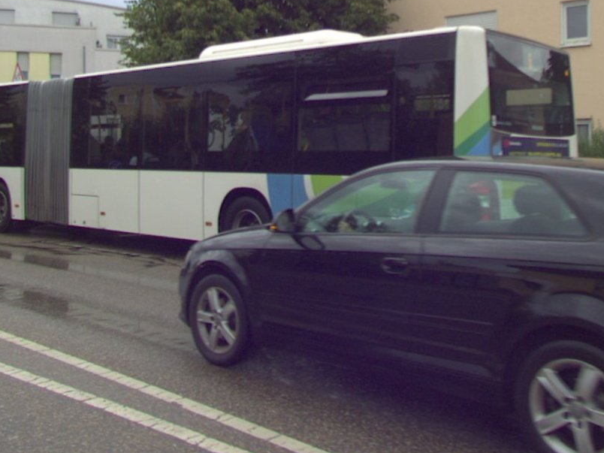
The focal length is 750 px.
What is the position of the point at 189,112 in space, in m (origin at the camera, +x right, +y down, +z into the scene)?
(-2.07, -2.05, 13.67)

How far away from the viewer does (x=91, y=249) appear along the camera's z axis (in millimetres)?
11920

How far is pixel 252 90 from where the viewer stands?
1235 cm

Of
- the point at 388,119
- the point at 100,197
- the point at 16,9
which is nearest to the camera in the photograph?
the point at 388,119

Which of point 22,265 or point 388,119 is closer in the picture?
point 388,119

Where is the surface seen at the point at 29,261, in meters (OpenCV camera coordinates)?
(-4.78, 0.58, 13.29)

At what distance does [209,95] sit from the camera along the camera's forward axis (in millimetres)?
13049

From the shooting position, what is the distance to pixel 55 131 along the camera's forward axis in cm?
1272

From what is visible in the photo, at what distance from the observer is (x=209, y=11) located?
16.4 m

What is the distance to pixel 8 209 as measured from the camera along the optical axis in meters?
13.8

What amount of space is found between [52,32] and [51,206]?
38700mm

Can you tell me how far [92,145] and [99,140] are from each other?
0.23 m

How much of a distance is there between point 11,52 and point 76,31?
4274 mm

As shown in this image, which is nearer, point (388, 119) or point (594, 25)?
point (388, 119)

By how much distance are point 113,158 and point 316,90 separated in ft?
11.3

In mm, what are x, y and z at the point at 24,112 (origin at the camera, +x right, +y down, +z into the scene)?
(-6397, -2549, 17036)

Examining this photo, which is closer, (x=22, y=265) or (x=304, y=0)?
(x=22, y=265)

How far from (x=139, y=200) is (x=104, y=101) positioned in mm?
1752

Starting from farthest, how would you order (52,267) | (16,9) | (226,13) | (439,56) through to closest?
(16,9) → (226,13) → (52,267) → (439,56)

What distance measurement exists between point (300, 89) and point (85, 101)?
3575 millimetres

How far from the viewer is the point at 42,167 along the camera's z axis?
42.0 feet

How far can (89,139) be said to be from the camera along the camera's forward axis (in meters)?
12.1

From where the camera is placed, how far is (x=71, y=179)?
12.4m
